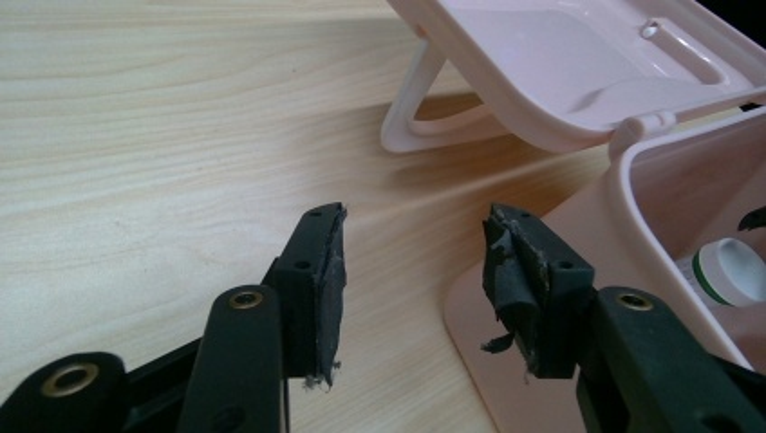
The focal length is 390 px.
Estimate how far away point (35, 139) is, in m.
0.19
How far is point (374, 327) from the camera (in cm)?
20.1
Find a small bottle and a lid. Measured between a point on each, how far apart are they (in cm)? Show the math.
Small bottle: at (725, 271), depth ~ 22.7 cm
Lid: at (575, 65), depth ~ 21.7 cm
Difference in the image plane ~ 14.9 cm
Depth difference = 22.7 - 21.7 = 1.0 cm
Straight-line distance = sqrt(difference in the image plane**2 + depth difference**2) = sqrt(14.9**2 + 1.0**2) = 14.9 cm
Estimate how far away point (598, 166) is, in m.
0.33
